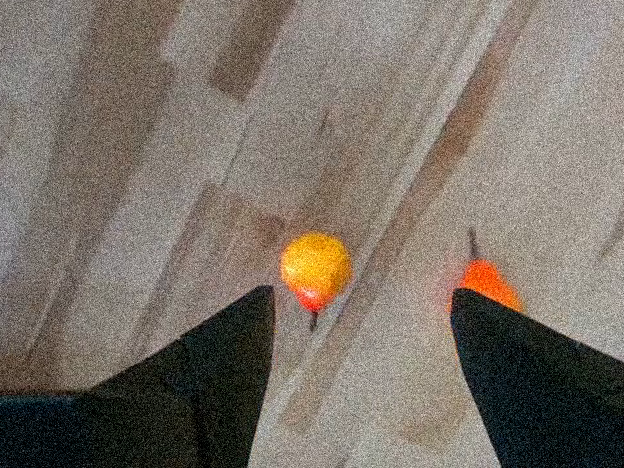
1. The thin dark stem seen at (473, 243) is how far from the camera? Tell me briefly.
20.3 centimeters, roughly.
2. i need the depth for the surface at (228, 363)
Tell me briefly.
Roughly 7.0 centimeters.
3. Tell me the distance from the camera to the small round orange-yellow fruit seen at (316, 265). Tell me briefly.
Approximately 18.0 centimeters.
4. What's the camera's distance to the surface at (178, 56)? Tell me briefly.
Its depth is about 18.4 centimeters.
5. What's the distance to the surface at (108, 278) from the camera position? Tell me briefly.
Roughly 19.9 centimeters.
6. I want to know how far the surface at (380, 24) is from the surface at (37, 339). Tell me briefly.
roughly 21.7 centimeters
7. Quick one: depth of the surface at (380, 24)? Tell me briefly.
Roughly 18.4 centimeters from the viewpoint.
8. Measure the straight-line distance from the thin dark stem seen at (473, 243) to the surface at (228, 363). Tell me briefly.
approx 16.2 centimeters
